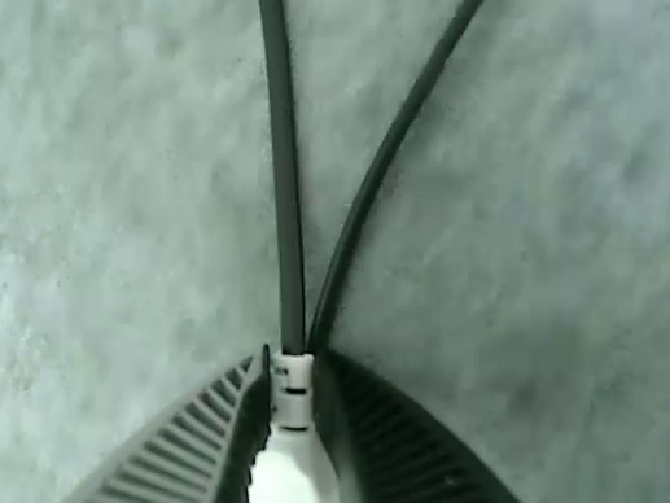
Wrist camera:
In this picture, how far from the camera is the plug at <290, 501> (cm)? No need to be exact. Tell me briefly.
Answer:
The depth of the plug at <290, 501> is 12 cm.
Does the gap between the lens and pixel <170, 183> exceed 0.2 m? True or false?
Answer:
False
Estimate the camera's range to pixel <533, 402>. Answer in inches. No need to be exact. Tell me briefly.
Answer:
The depth of pixel <533, 402> is 4 in.
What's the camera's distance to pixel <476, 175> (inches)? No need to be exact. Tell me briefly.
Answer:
Along the camera's viewing axis, pixel <476, 175> is 4 in out.
